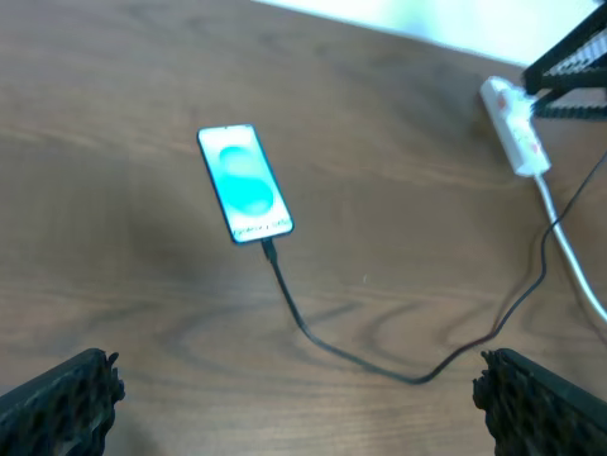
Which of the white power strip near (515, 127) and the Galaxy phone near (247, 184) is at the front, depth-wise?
The Galaxy phone.

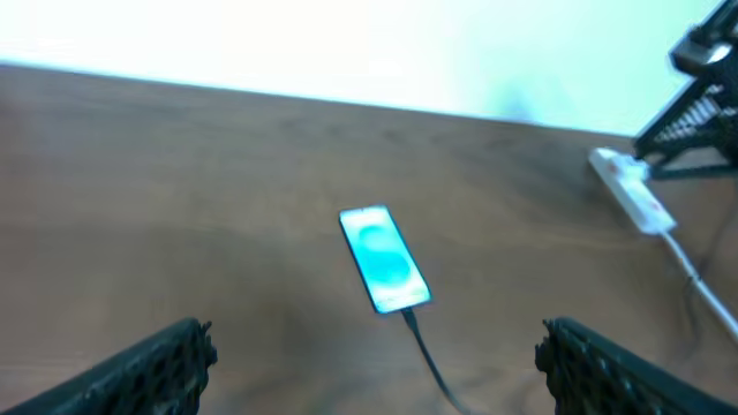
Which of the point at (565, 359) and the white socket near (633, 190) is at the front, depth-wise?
The point at (565, 359).

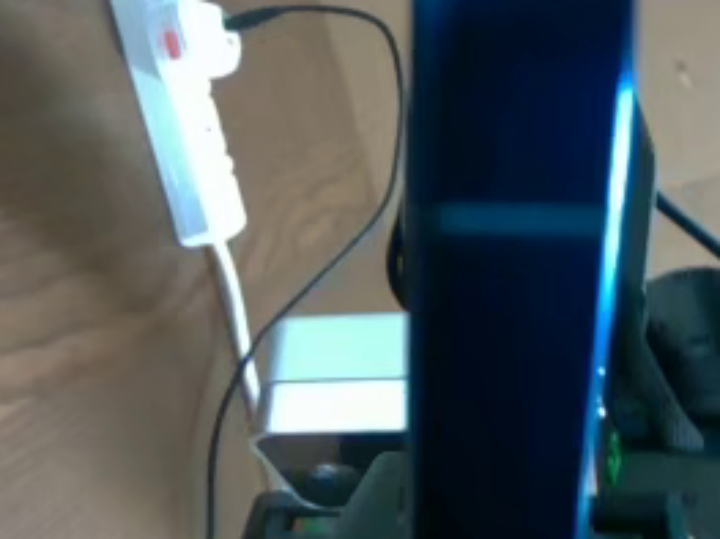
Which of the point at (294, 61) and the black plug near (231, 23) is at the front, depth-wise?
The black plug near (231, 23).

